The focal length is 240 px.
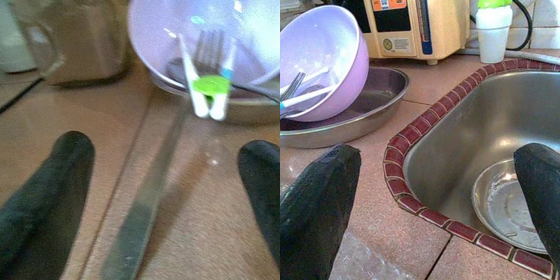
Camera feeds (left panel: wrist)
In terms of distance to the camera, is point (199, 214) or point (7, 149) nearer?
point (199, 214)

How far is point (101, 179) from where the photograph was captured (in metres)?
0.166

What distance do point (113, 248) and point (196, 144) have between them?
0.092 meters

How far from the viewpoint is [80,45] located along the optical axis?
259mm

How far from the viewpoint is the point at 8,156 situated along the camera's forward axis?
211 millimetres

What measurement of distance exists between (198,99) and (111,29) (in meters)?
0.168

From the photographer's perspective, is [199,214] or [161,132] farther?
[161,132]

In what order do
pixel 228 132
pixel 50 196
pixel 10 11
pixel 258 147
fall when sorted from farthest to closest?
pixel 10 11
pixel 228 132
pixel 258 147
pixel 50 196

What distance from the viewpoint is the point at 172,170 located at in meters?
0.158

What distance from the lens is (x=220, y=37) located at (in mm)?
228

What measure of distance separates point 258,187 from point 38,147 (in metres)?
0.186

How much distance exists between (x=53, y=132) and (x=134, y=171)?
0.345 feet

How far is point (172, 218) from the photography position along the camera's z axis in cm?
13.0

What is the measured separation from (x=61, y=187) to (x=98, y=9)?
22.9 cm

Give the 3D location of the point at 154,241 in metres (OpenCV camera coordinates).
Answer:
(0.007, 0.053, 0.122)

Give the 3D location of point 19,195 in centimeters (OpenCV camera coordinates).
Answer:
(-3.2, 1.5, 6.4)

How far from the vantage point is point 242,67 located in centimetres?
19.9

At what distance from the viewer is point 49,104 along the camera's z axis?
11.13 inches

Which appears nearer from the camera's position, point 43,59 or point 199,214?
point 199,214

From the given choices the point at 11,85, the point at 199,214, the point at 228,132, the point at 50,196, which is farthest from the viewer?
the point at 11,85

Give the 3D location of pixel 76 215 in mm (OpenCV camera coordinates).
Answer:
(-21, 26, 79)

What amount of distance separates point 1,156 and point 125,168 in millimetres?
122

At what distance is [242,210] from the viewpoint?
0.124 metres
